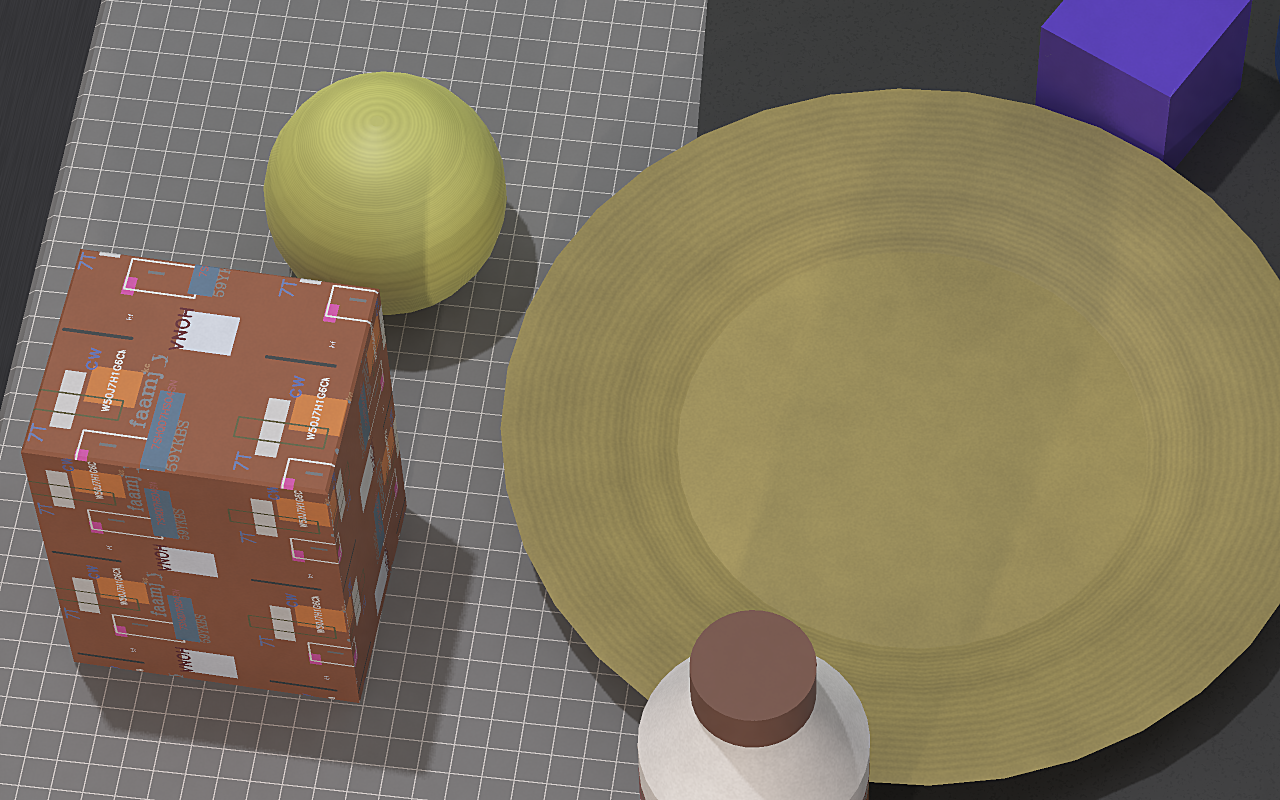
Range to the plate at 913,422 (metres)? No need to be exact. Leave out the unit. 1.3
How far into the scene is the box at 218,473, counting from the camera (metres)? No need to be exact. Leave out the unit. 1.2
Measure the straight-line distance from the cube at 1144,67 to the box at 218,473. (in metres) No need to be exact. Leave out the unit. 0.3
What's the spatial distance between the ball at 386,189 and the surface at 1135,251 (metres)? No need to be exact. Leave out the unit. 0.2
